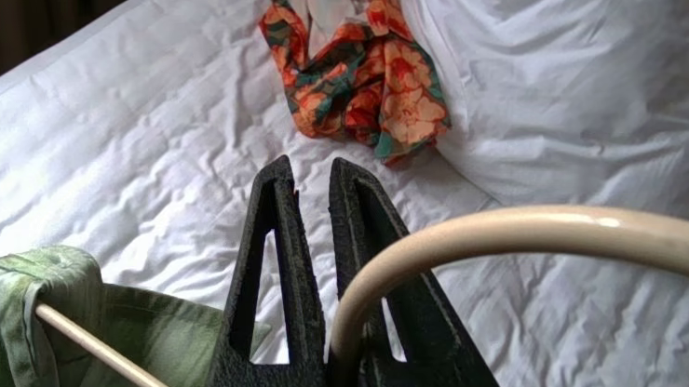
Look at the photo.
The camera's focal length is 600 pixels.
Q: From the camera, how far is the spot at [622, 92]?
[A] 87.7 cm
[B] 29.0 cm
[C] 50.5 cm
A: [A]
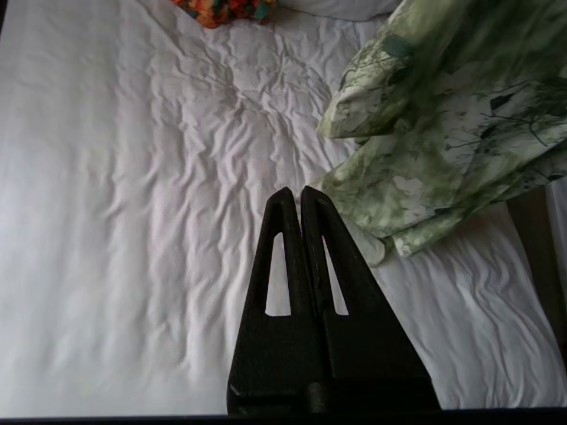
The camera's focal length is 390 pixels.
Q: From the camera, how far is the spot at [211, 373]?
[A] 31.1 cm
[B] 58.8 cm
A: [B]
